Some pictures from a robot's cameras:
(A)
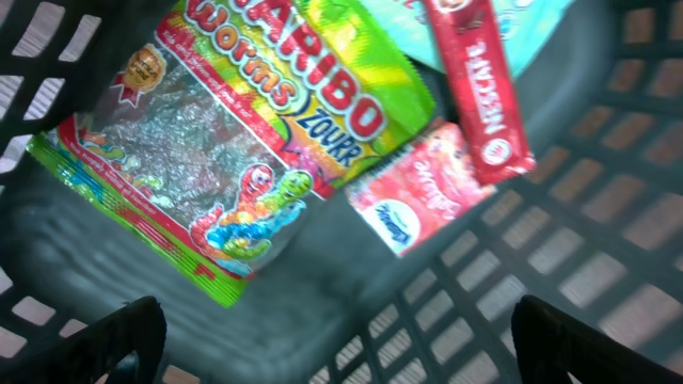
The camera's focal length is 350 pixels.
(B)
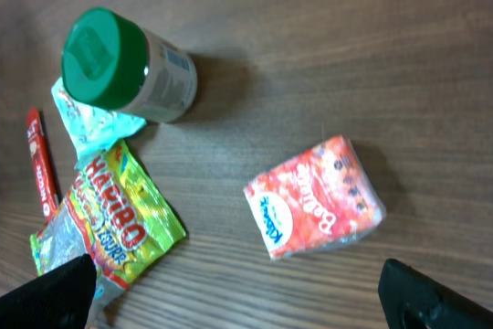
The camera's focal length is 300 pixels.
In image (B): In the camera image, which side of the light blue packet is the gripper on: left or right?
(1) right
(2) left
(1)
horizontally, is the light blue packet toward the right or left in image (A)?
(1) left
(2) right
(2)
